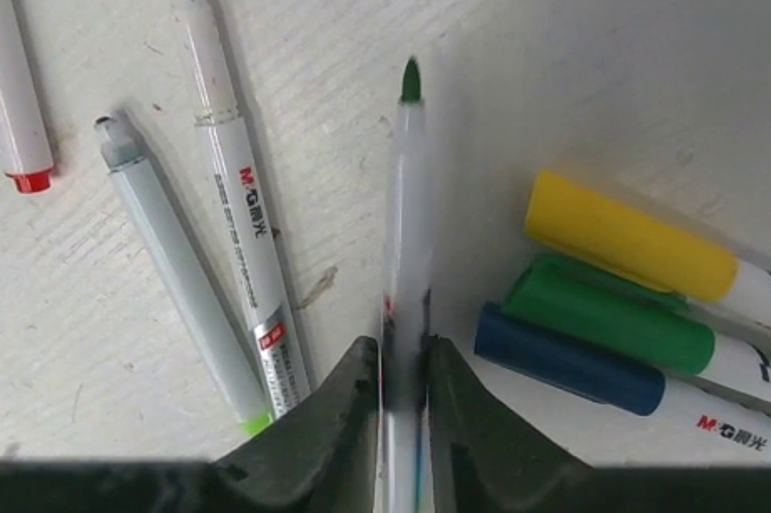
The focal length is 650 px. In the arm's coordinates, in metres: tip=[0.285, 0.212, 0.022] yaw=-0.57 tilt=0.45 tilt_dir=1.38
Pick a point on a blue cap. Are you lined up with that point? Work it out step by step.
Blue cap: at (577, 368)
Going straight down, the gripper lands at: (404, 350)
Gap right in the picture ≈ 0.038 m
Gap up in the picture ≈ 0.005 m, ignoring height (the point only appears below the landing spot because of the viewpoint)
Picture right, in the arm's axes = (cos(yaw), sin(yaw)) = (cos(-0.57), sin(-0.57)) = (0.842, -0.540)
Picture up, in the arm's axes = (-sin(yaw), cos(yaw)) = (0.540, 0.842)
Move = gap right * picture right + gap up * picture up = 0.038 * (0.842, -0.540) + 0.005 * (0.540, 0.842) = (0.035, -0.016) m
Goal = tip + move = (0.285, 0.212) + (0.035, -0.016) = (0.320, 0.196) m
Distance to move = sqrt(0.035^2 + (-0.016)^2) = 0.038 m
Lined up (within 0.02 m)? 0.038 >= 0.02, so no
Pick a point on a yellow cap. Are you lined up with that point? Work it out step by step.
Yellow cap: at (572, 219)
Going straight down, the gripper lands at: (404, 350)
Gap right in the picture ≈ 0.034 m
Gap up in the picture ≈ 0.038 m
Picture right, in the arm's axes = (cos(yaw), sin(yaw)) = (cos(-0.57), sin(-0.57)) = (0.842, -0.540)
Picture up, in the arm's axes = (-sin(yaw), cos(yaw)) = (0.540, 0.842)
Move = gap right * picture right + gap up * picture up = 0.034 * (0.842, -0.540) + 0.038 * (0.540, 0.842) = (0.049, 0.014) m
Goal = tip + move = (0.285, 0.212) + (0.049, 0.014) = (0.334, 0.226) m
Distance to move = sqrt(0.049^2 + 0.014^2) = 0.051 m
Lined up (within 0.02 m)? 0.051 >= 0.02, so no
